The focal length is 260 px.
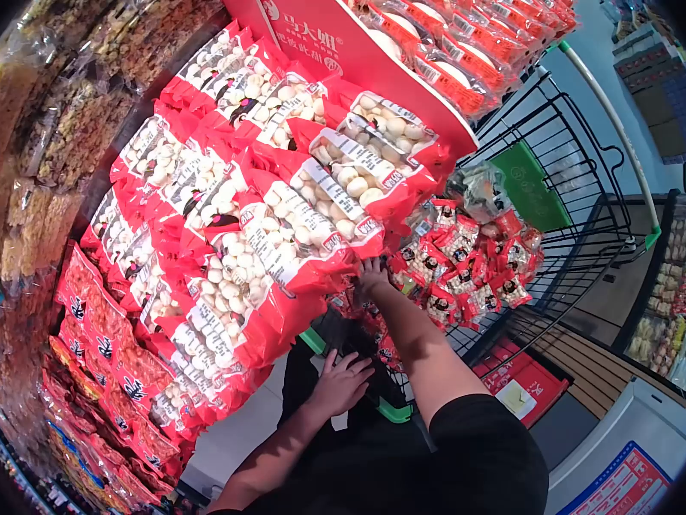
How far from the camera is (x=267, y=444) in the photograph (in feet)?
1.250

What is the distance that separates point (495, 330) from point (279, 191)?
1358mm

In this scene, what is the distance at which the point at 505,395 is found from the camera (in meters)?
0.819

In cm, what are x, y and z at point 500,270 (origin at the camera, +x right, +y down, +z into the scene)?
(42.0, 3.4, 61.0)

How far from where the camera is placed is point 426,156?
157 millimetres

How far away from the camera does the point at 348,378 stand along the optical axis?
19.14 inches

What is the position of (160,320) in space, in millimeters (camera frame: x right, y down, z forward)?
(-161, 56, 187)

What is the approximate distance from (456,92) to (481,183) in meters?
0.523

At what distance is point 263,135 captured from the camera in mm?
178

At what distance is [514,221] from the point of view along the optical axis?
59.2 cm

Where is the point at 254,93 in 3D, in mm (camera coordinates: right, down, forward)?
(-77, -143, 188)

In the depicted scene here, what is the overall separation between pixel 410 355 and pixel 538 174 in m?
0.541

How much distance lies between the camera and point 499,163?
58.9cm

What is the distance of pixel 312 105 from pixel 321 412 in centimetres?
48.6

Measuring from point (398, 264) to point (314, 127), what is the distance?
561 mm

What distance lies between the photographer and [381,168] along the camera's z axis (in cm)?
16.1

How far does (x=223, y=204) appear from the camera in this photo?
20.0 cm
